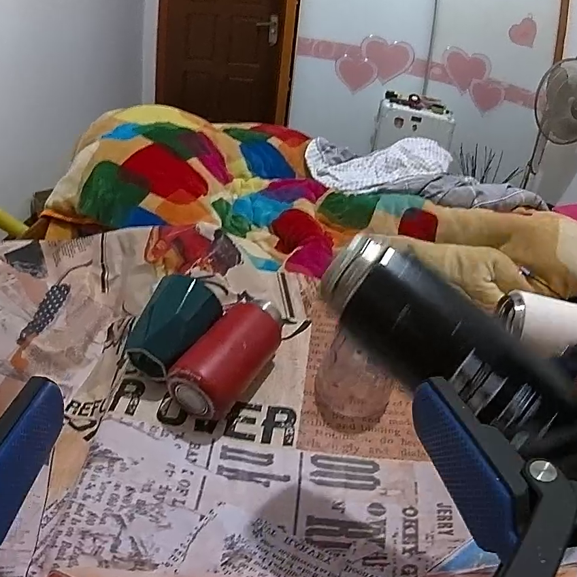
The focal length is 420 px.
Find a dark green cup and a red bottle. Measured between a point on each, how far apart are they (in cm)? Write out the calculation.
Dark green cup: at (173, 324), depth ≈ 36.9 cm
Red bottle: at (224, 362), depth ≈ 34.1 cm
Offset in the image plane ≈ 5.4 cm
Depth offset = 36.9 − 34.1 = 2.8 cm
Total distance = √(offset in the image plane² + depth offset²) = √(5.4² + 2.8²) = 6.1 cm
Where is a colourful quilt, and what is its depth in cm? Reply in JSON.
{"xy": [237, 185], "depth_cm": 99.5}
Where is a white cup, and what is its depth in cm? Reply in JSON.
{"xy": [550, 321], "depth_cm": 34.9}
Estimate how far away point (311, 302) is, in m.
0.628
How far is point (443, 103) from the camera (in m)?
1.953
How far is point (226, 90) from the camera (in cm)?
274.0
